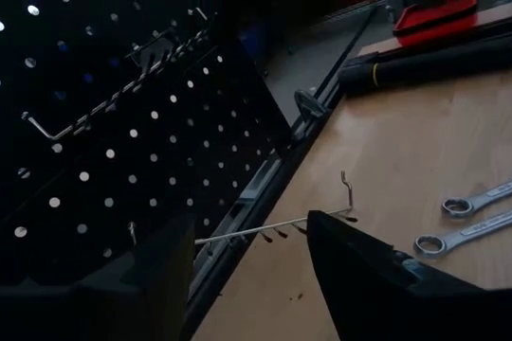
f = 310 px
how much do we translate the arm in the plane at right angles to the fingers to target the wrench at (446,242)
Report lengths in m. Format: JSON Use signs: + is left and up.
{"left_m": -0.172, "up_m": -0.085}
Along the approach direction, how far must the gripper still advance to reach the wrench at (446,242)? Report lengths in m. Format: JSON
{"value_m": 0.123}
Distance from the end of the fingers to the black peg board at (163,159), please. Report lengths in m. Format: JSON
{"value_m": 0.231}
